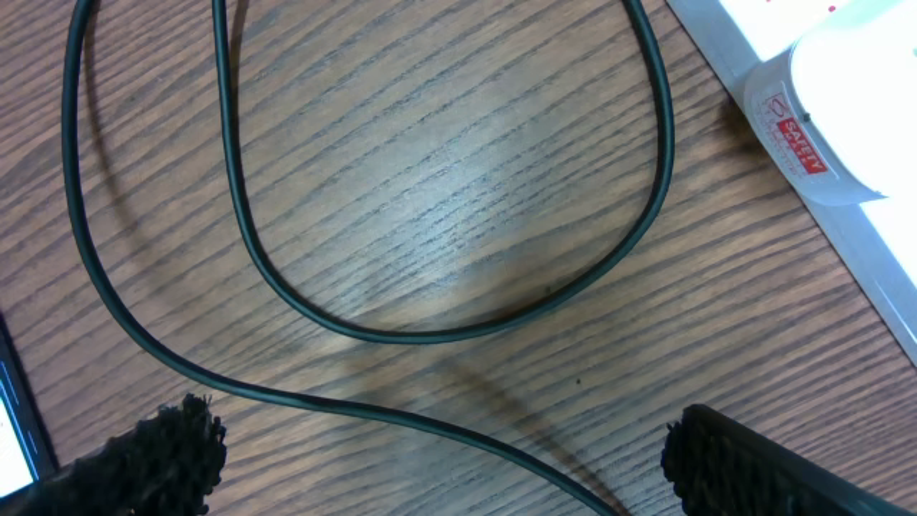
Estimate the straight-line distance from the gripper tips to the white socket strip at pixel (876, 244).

148 millimeters

